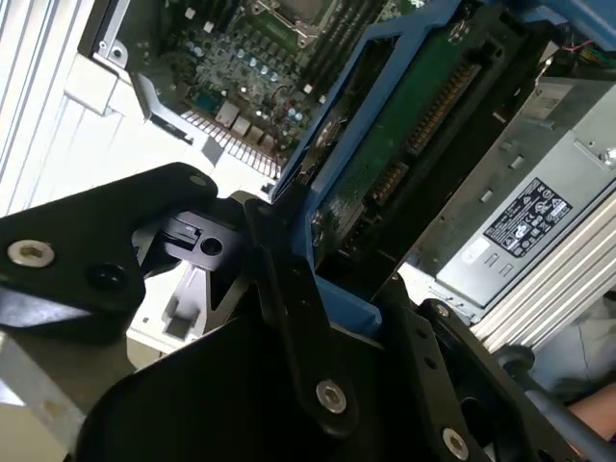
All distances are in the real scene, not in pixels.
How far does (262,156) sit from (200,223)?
0.308 metres

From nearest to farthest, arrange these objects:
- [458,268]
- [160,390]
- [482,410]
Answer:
[160,390], [482,410], [458,268]

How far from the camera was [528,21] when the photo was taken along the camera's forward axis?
101 mm

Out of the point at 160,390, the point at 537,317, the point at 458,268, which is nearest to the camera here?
the point at 160,390

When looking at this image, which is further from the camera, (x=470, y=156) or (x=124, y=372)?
(x=470, y=156)

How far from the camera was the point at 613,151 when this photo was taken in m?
0.316

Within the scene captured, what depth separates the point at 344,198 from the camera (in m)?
0.128

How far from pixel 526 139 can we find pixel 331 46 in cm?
21.7

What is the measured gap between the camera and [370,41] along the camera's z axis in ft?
0.572

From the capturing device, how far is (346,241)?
0.392 feet

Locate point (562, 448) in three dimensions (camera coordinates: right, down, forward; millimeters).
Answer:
(59, 50, 87)

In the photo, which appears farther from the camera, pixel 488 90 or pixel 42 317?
pixel 488 90

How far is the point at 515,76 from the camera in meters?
0.102

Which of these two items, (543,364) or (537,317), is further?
(543,364)

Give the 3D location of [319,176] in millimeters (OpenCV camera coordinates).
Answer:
(5, -21, 150)

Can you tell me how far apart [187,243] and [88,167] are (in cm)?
44.9

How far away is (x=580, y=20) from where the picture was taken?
0.092 metres

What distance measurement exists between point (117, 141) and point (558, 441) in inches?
19.61

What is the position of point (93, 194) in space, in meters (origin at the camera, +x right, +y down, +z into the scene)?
(-0.048, -0.008, 0.086)

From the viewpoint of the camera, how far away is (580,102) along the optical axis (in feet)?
1.027

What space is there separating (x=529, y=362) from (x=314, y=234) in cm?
65.0

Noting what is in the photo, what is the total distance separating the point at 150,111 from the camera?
11.91 inches
